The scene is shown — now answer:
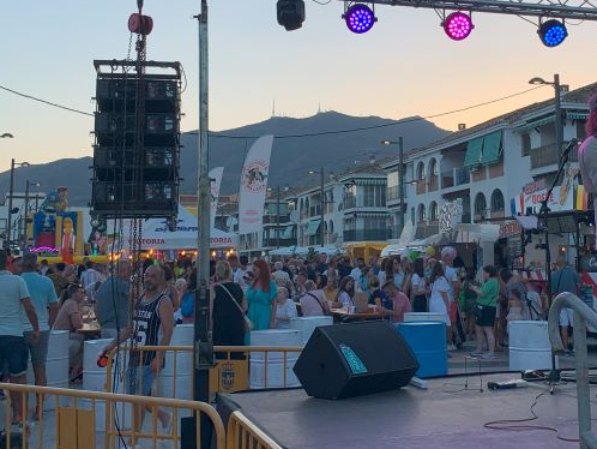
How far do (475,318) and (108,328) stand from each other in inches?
303

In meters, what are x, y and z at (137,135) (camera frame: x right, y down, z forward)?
(-2.11, -1.19, 11.35)

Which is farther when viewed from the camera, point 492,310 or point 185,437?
point 492,310

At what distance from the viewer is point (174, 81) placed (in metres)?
13.3

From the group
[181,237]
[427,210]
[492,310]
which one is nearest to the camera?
[492,310]

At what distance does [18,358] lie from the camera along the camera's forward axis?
9103mm

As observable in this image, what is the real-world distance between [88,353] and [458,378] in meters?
5.23

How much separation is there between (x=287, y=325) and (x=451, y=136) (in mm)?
45592

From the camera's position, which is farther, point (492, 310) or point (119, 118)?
point (492, 310)

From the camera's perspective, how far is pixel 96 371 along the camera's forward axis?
10.5 meters

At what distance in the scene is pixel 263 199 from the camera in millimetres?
16315

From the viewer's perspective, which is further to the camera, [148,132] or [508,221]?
[508,221]

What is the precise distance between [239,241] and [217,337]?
720 cm

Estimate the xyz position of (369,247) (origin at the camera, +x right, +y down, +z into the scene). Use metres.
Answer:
(3.52, 1.13, 41.30)

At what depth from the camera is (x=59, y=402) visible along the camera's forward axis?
19.6 ft

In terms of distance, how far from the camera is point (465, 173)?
55382 millimetres

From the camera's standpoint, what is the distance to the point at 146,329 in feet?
31.3

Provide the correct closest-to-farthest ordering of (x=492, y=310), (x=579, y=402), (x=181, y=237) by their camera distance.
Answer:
(x=579, y=402) < (x=492, y=310) < (x=181, y=237)

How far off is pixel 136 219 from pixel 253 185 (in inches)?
149

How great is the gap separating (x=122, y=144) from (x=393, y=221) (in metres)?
65.8

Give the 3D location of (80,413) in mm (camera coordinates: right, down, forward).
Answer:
(-1431, 1244, 5954)

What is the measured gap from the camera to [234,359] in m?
9.27

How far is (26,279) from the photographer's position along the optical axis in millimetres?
11028
